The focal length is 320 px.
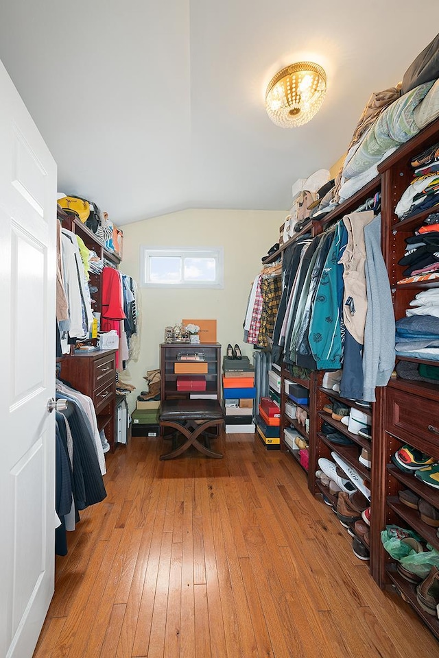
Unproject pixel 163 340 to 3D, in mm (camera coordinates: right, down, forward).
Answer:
(-676, 137, 3885)

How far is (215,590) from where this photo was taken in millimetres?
1448

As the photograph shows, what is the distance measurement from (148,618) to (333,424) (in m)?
1.33

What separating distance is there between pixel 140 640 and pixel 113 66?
8.55 feet

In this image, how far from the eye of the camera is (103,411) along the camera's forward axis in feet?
9.90

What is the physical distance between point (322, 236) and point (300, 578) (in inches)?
71.8

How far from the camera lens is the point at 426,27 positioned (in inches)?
61.5

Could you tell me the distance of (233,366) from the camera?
11.6 feet

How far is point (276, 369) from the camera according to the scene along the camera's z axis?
11.0 feet

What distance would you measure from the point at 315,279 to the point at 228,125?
136 centimetres

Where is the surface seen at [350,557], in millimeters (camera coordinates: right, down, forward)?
(675, 1176, 1652)

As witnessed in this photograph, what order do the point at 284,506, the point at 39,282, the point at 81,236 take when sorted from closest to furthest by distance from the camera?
the point at 39,282
the point at 284,506
the point at 81,236

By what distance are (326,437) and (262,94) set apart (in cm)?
222

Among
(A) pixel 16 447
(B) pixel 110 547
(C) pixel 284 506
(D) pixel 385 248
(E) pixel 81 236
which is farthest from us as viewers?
(E) pixel 81 236

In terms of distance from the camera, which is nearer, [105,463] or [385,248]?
[385,248]

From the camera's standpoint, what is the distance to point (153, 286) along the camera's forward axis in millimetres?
3887

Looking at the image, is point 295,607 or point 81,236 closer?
point 295,607

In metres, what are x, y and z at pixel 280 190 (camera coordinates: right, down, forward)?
(0.64, -1.45, 3.36)

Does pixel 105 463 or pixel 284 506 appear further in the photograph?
pixel 105 463

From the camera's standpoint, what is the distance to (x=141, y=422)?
135 inches

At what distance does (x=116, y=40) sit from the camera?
5.08 ft

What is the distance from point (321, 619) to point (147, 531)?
1.00m

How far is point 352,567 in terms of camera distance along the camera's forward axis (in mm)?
1583
